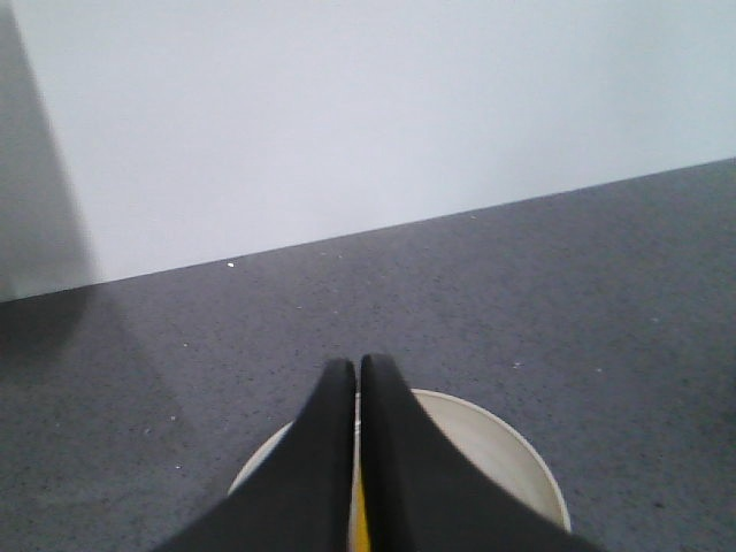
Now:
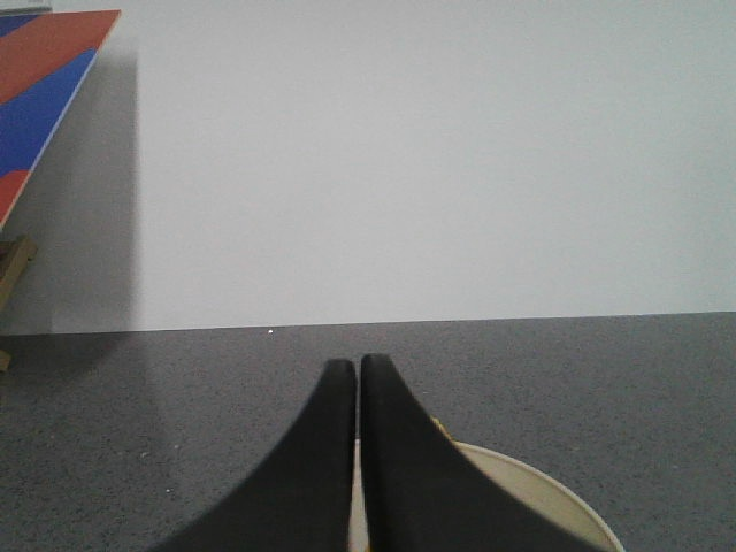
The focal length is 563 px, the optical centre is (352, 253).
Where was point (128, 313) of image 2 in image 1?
[86, 267]
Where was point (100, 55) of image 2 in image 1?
out of view
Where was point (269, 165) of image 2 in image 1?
[192, 100]
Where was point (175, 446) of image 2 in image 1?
[172, 417]
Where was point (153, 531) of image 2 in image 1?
[174, 510]
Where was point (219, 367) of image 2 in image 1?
[192, 318]
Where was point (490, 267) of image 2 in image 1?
[434, 164]
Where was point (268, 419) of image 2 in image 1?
[250, 371]
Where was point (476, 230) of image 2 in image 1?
[417, 131]
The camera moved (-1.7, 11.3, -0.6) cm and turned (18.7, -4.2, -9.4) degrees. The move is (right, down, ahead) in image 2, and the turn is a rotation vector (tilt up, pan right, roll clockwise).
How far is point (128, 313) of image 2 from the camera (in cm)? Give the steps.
Match in image 1: (86, 267)
Lens distortion: small
With the camera's turn undone = (86, 267) rotated by (-18.7, 4.2, 9.4) degrees = (109, 412)
Parallax in y = 412 - 313 = 99 px
Pixels from centre = 412 - 253 = 159 px
Depth = (focal length × move down - pixels from centre × move ahead) / parallax = (563 × 11.3 - 159 × (-0.6)) / 99 = (6361.9 - (-95.4)) / 99 = 6457.3 / 99 = 65.2 cm
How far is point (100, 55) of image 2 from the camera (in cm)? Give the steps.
Match in image 1: out of view, so can't triangulate
Estimated depth ≈ 57.7 cm
